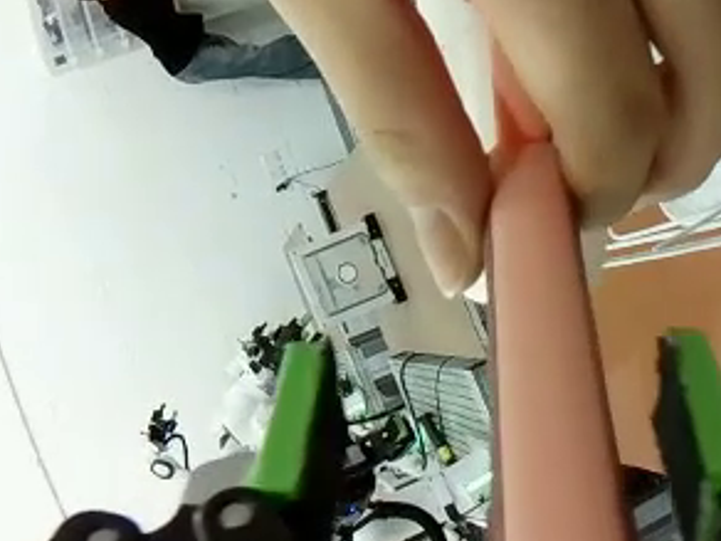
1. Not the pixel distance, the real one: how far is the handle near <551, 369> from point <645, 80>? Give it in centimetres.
Just about 6.2 cm.
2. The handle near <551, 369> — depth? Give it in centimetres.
Depth: 13.0 cm.
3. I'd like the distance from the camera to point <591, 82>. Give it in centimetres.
15.3 cm or so.
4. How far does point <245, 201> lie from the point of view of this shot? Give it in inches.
Somewhere near 214.6 in.
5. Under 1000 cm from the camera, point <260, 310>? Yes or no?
yes
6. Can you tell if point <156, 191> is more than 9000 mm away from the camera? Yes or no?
no
